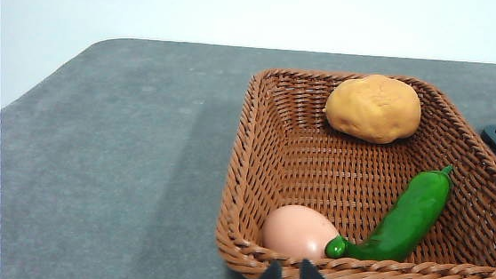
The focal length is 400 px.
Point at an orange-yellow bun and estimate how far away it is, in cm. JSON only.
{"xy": [373, 108], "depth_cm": 37.8}
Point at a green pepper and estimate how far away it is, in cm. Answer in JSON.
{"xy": [404, 215], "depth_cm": 28.1}
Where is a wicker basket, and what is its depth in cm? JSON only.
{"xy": [267, 157], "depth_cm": 33.4}
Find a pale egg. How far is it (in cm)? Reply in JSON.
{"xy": [298, 232], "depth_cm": 24.2}
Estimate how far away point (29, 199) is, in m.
0.323
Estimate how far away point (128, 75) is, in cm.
55.8
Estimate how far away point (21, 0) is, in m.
0.645
